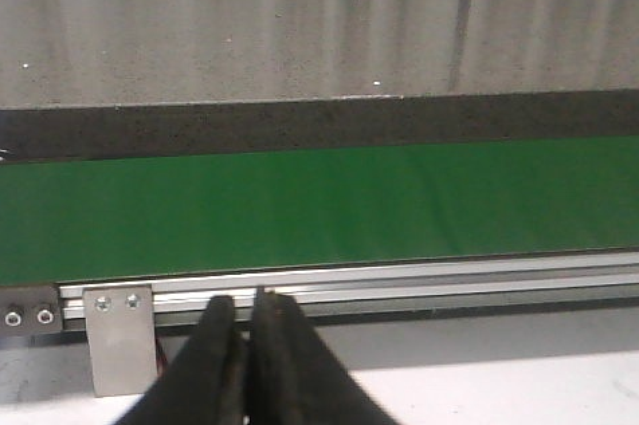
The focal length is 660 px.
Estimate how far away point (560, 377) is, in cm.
36.6
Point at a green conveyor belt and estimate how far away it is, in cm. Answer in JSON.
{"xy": [168, 215], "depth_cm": 38.8}
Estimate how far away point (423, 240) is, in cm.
36.0
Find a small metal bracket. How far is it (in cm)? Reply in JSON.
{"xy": [117, 314], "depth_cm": 33.1}
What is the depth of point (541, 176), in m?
0.430
